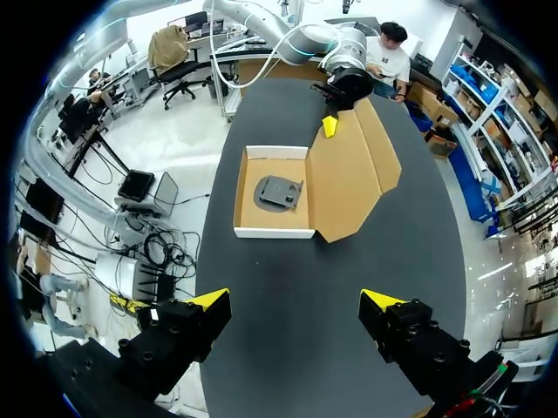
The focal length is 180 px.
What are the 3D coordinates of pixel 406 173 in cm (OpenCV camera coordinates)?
(33.7, -14.4, 45.1)

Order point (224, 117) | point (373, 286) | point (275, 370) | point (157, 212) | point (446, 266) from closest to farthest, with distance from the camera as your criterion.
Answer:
point (275, 370)
point (373, 286)
point (446, 266)
point (157, 212)
point (224, 117)

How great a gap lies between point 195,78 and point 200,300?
10.846 feet

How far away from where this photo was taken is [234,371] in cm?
24.6

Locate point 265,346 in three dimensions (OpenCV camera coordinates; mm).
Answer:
(-48, 222, 273)

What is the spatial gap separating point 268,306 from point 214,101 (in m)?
2.213

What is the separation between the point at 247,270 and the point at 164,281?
2.907 feet

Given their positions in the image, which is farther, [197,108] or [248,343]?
[197,108]

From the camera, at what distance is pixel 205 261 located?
31.9 centimetres

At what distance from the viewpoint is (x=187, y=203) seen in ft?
3.419

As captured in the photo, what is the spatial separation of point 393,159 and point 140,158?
204.3 cm

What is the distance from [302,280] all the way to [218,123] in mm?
1732

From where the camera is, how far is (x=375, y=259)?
0.349 m

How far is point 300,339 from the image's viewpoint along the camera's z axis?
0.929 ft

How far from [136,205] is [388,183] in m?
1.237

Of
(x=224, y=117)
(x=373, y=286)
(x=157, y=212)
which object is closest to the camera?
(x=373, y=286)

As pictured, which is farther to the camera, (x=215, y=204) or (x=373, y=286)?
(x=215, y=204)

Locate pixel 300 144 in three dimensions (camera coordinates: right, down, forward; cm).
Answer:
(2.1, -19.9, 44.1)

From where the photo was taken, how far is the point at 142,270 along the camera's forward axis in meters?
0.722

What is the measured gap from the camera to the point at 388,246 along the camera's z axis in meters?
0.363

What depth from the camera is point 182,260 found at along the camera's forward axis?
2.943 feet

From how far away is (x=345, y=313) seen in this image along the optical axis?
306 millimetres

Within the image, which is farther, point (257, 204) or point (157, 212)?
point (157, 212)
